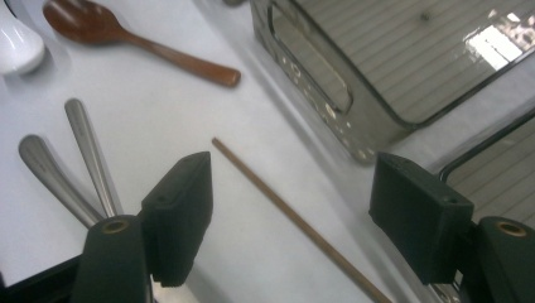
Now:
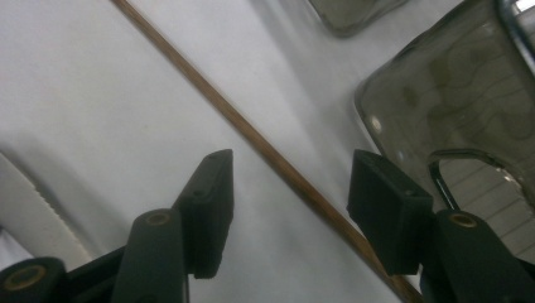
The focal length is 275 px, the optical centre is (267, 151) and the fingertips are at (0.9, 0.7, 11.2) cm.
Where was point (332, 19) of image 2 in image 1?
[358, 155]
